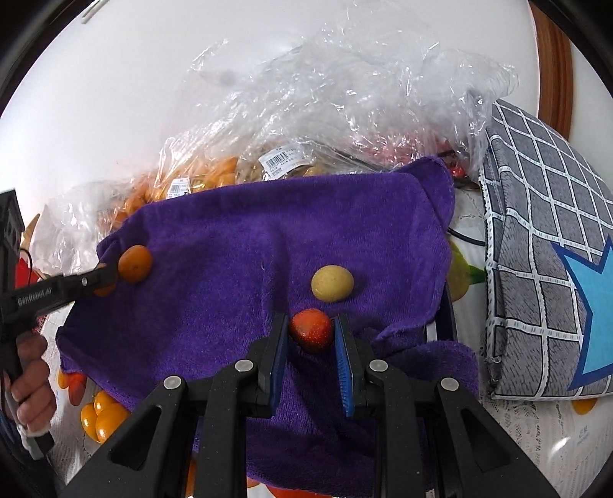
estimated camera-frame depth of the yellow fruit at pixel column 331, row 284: 0.14 m
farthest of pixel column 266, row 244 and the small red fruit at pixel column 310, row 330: pixel column 266, row 244
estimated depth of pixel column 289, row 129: 0.24 m
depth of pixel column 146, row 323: 0.16 m
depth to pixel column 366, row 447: 0.08 m
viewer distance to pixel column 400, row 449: 0.04 m
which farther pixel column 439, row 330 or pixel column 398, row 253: pixel column 398, row 253
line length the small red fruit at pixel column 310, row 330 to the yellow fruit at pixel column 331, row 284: 0.04 m
